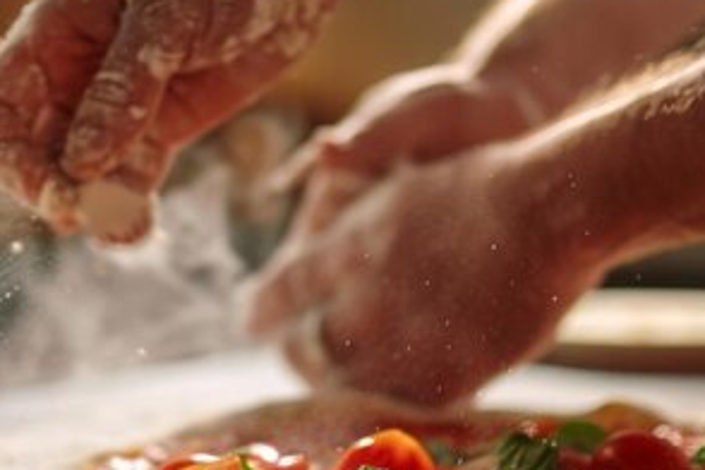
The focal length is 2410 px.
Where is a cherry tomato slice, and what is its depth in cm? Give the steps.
Pixel: (387, 456)
Endpoints: (341, 456), (432, 459)
Apparent span = √((432 − 341)² + (459 − 456)²) = 91 px
Actual span ≈ 3.1 cm
Distance from the camera = focal length × actual span ÷ apparent span = 2410 × 3.1 ÷ 91 = 82.1 cm
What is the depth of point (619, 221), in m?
0.859
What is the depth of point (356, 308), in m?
0.944
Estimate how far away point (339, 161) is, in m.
1.001
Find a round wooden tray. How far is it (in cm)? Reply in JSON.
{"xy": [691, 329], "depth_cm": 118.0}
